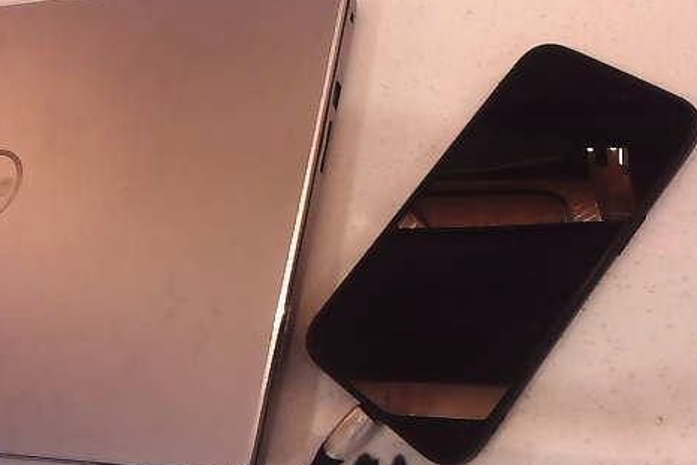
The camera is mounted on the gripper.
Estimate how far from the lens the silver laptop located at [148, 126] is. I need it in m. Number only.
0.307
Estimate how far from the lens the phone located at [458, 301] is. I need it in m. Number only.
0.251
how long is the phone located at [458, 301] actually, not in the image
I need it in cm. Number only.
16.4
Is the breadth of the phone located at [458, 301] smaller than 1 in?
No
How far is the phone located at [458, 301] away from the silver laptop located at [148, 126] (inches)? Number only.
6.5
